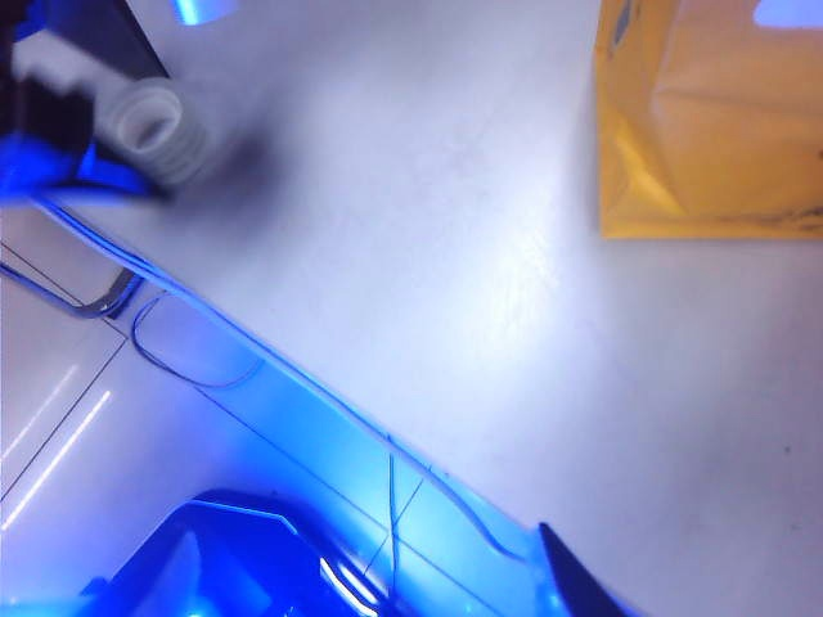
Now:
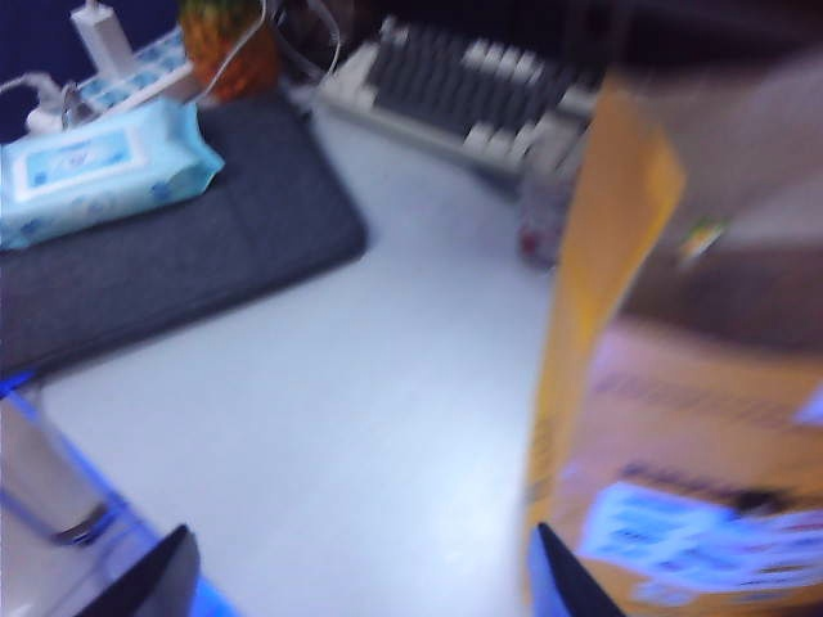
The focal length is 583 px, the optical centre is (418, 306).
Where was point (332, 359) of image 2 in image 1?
out of view
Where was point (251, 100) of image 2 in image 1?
out of view
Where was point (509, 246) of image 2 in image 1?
out of view
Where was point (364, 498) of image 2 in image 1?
[347, 143]
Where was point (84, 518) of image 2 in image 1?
[103, 293]
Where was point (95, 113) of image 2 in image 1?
out of view
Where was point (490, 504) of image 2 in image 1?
[533, 131]
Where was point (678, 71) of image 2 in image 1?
out of view
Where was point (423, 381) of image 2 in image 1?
out of view
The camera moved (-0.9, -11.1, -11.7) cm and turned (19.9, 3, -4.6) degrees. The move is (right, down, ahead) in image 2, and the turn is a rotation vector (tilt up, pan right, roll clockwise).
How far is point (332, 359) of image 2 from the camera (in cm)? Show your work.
Same point in image 1: out of view, so can't triangulate
Depth ~ 46.5 cm
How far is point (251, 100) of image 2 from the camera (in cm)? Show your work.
Same point in image 1: out of view, so can't triangulate
Depth ~ 66.2 cm
